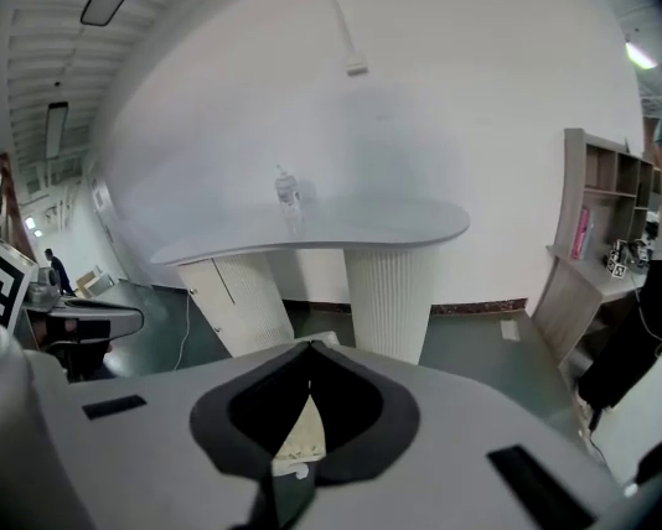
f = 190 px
Work out how far the spot at pixel [324, 196] is from the camera's viewpoint. Use m. A rough figure will do. Just the number.
0.86

Quick one: depth of the spot at pixel [211, 133]? Use m. A rough figure will do. Just the number.
0.79

Checking: how far is the spot at pixel [429, 333] from the spot at pixel [211, 133]? Use m. A rough figure will do. Just the number.
1.65

i need the depth for the spot at pixel [415, 191]
Use m. A rough figure will do. Just the number.
0.75

distance camera the spot at pixel [429, 333]
Use m. A rough figure will do. Just the number.
0.94

Give me the direct distance from the spot at pixel [415, 191] to the spot at pixel [435, 195]. Use m. A rough figure will do. Just the number.
0.09

what is distance of the spot at pixel [435, 195] to the camera
Use m. A rough figure will do. Just the number.
0.73

How far away from the viewer does the spot at pixel [201, 356] sit? Use m. A rough figure will do. Just the number.
1.00

